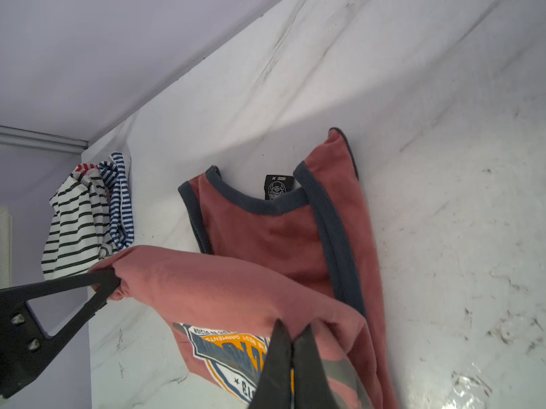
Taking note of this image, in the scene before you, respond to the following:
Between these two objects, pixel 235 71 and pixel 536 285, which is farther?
pixel 235 71

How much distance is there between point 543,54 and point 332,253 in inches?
7.46

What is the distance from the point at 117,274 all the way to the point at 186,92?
259 millimetres

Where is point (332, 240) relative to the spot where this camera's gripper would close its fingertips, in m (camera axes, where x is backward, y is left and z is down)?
(-0.103, -0.046, -0.020)

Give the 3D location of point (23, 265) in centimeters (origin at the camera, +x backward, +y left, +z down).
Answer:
(-55.3, 54.8, 12.5)

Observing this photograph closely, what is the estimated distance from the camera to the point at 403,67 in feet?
0.58

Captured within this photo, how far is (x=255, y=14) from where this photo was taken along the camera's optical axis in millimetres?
275

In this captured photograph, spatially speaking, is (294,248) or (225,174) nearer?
(294,248)

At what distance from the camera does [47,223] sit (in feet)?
1.94

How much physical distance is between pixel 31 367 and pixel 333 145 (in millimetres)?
276

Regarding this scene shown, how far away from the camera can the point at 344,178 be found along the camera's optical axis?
0.20 meters

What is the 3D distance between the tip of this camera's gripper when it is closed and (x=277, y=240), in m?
0.15

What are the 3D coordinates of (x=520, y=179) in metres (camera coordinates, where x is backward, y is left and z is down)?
(-0.137, -0.162, -0.015)

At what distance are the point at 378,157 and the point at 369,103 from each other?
1.80 inches

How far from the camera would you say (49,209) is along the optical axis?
1.952 feet

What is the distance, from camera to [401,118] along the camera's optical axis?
0.18 m

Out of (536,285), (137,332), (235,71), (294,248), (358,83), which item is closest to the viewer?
(536,285)

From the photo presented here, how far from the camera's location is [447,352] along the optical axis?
16.2 cm

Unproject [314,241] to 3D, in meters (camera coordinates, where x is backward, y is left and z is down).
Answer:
(-0.225, -0.041, 0.034)

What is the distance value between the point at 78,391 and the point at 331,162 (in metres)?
0.80

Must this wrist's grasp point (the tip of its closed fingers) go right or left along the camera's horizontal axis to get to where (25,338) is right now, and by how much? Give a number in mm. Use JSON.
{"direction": "left", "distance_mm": 185}

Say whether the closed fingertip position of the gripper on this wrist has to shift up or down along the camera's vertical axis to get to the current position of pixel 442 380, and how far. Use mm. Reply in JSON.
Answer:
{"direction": "down", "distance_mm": 75}

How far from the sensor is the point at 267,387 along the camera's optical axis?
6.2cm

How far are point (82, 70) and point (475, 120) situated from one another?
0.53 meters

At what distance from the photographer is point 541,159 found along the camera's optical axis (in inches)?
5.17

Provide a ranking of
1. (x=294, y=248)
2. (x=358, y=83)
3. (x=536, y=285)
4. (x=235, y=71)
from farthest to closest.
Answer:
1. (x=235, y=71)
2. (x=294, y=248)
3. (x=358, y=83)
4. (x=536, y=285)

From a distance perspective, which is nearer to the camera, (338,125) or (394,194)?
(394,194)
